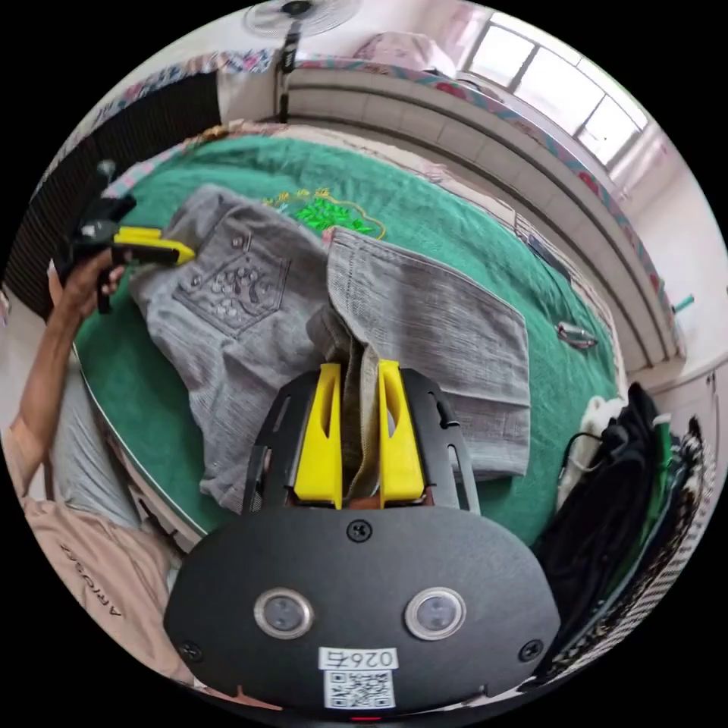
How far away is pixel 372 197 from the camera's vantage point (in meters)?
0.377

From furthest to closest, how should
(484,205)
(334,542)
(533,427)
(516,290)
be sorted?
(484,205), (516,290), (533,427), (334,542)

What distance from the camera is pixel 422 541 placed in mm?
42

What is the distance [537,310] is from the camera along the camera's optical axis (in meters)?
0.378

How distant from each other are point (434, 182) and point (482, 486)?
0.756m

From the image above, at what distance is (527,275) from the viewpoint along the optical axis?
1.271 feet

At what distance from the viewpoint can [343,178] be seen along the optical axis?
0.380m

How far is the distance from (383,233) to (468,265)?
6.88 inches

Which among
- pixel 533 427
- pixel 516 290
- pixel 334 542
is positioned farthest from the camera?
pixel 516 290

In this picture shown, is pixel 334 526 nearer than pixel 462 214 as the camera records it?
Yes

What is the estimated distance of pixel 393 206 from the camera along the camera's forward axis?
37.9 centimetres

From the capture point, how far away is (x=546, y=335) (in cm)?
35.8

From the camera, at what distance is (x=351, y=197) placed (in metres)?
0.370

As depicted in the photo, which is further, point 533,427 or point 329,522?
point 533,427

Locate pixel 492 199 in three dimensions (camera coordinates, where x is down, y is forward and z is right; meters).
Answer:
(-0.570, 0.509, 0.424)

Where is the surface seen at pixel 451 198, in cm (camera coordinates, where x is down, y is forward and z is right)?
(-43.7, 41.9, 21.7)

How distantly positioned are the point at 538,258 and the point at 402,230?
396 millimetres

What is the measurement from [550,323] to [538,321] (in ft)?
0.187

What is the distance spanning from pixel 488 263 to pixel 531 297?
5.14 inches

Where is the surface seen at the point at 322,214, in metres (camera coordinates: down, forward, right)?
(-0.297, 0.345, -0.086)

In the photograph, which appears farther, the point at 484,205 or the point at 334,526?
the point at 484,205

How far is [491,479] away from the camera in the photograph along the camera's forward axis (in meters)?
0.258

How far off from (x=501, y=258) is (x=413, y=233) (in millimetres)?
212
